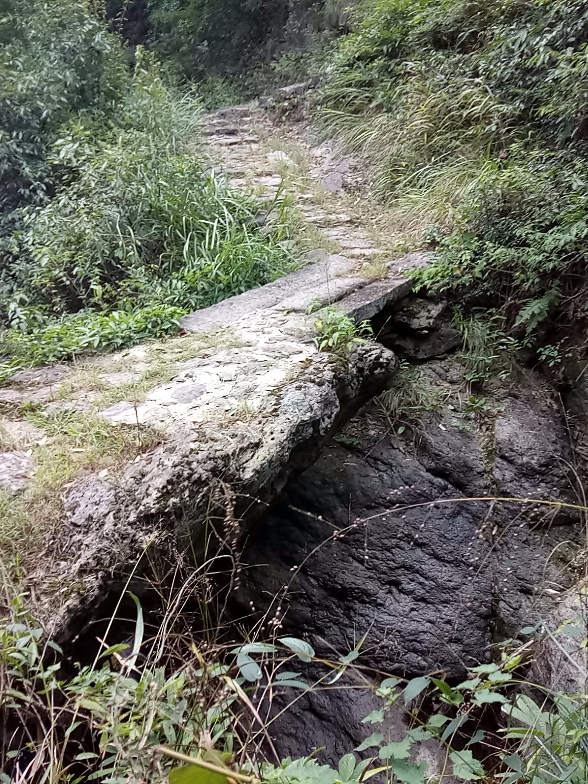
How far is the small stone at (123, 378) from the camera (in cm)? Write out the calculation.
Opposite edges: (100, 378), (142, 375)
Real size ≈ 24.0 cm
Size in the image = √((142 − 100)² + (378 − 375)²) = 42 px
Focal length ≈ 560 px
Distance = focal length × real size / size in the image = 560 × 24.0 / 42 = 320.0 cm
